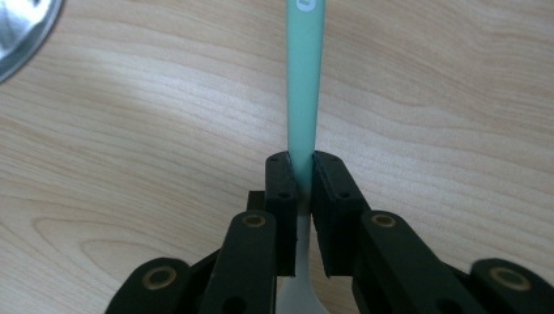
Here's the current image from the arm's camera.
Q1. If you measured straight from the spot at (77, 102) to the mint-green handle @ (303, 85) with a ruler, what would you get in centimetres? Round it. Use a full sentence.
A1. The segment joining the spot at (77, 102) and the mint-green handle @ (303, 85) has a length of 14 centimeters.

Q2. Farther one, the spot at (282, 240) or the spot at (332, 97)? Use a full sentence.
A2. Seen from the camera, of the spot at (282, 240) and the spot at (332, 97) the further one is the spot at (332, 97).

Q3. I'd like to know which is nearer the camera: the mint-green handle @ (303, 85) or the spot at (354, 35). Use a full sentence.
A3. Measured from the camera, the closer of the mint-green handle @ (303, 85) and the spot at (354, 35) is the mint-green handle @ (303, 85).

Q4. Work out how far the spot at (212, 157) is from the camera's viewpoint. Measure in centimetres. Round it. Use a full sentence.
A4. The spot at (212, 157) has a depth from the camera of 15 centimeters.

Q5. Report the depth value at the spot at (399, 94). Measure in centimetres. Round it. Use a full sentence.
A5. In camera coordinates, the spot at (399, 94) has a depth of 14 centimeters.

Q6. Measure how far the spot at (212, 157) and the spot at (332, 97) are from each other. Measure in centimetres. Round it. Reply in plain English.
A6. Straight-line distance, the spot at (212, 157) to the spot at (332, 97): 7 centimeters.

